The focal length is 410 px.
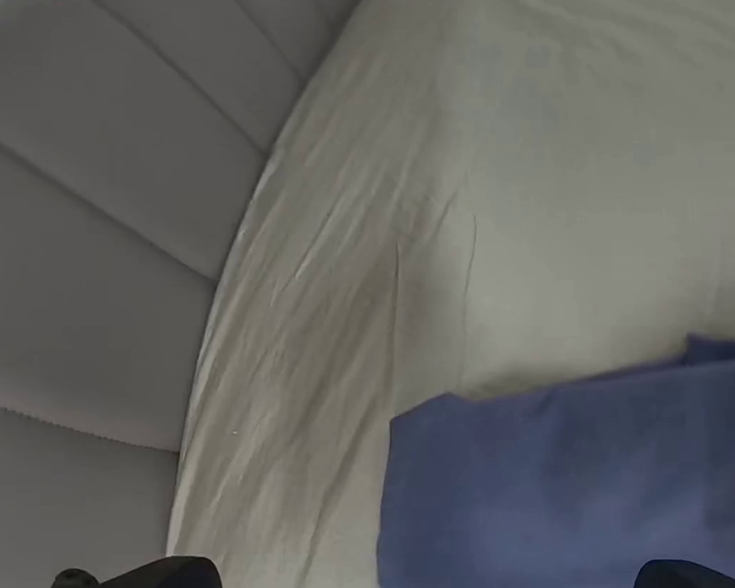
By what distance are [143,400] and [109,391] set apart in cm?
3.2

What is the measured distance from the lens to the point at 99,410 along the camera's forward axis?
256 millimetres

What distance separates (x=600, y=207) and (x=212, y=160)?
34.0 centimetres

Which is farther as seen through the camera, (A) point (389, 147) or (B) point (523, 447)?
(A) point (389, 147)

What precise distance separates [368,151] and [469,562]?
32.4 centimetres

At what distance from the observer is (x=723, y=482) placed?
0.114 m

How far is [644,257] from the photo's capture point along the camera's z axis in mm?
190

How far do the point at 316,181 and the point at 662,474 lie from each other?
346 millimetres

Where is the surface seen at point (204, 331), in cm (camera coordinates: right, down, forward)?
(-15.0, 2.9, 35.6)

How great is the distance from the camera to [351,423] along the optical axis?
0.775 feet

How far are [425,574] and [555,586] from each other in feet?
0.218

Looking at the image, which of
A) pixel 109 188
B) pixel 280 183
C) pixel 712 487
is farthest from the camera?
pixel 280 183

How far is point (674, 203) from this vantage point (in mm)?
193

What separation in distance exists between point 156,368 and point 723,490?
1.257ft

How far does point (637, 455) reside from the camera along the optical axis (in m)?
0.139

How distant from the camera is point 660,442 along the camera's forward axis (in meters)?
0.136

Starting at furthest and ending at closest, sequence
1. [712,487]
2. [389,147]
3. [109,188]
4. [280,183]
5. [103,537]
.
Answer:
[280,183]
[389,147]
[109,188]
[103,537]
[712,487]

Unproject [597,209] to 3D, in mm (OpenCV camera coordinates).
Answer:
(136, -57, 218)

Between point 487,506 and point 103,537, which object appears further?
point 103,537

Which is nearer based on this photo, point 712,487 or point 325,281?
point 712,487

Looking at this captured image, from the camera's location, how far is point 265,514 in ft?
0.780

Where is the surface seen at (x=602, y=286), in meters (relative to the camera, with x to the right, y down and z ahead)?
(0.126, -0.008, 0.196)

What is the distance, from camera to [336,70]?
1.582ft
